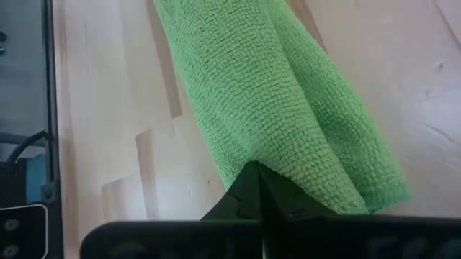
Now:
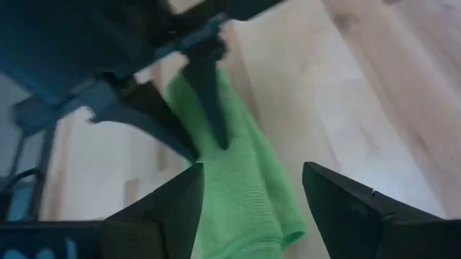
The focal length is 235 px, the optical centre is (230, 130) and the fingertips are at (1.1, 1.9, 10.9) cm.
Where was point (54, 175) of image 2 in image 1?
[63, 135]
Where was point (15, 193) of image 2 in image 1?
[28, 160]
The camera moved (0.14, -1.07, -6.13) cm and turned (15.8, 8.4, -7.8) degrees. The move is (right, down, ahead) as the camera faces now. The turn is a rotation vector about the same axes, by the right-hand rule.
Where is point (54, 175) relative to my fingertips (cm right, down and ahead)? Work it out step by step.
Match in image 1: (63, 135)
Lens distortion: small
Corrected for the turn = (63, 135) rotated by (-15.8, -8.4, 7.8) degrees = (-6, 177)
Disparity in x = -6 − 54 = -60 px
Pixels from centre = -6 − 230 = -236 px
Depth = (focal length × move right − pixels from centre × move ahead) ÷ disparity = (235 × 0.14 − (-236) × (-6.13)) ÷ (-60) = (32.9 − 1446.68) ÷ (-60) = -1413.78 ÷ (-60) = 23.6 cm
Right of the camera ≈ -18.0 cm
Down from the camera ≈ 4.6 cm
Offset = (right, down, depth) − fingertips = (-18.0, 4.6, 23.6) − (1.1, 1.9, 10.9) = (-19.1, 2.7, 12.7) cm
Between the fingers? no
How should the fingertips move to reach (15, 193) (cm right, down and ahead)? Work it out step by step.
Match in image 1: (28, 160)
Lens distortion: small
Corrected for the turn = (28, 160) rotated by (-15.8, -8.4, 7.8) degrees = (-66, 203)
Disparity in x = -66 − 15 = -81 px
Pixels from centre = -66 − 230 = -296 px
Depth = (focal length × move right − pixels from centre × move ahead) ÷ disparity = (235 × 0.14 − (-296) × (-6.13)) ÷ (-81) = (32.9 − 1814.48) ÷ (-81) = -1781.58 ÷ (-81) = 22.0 cm
Right of the camera ≈ -20.5 cm
Down from the camera ≈ 6.0 cm
Offset = (right, down, depth) − fingertips = (-20.5, 6.0, 22.0) − (1.1, 1.9, 10.9) = (-21.6, 4.1, 11.1) cm
Between the fingers? no
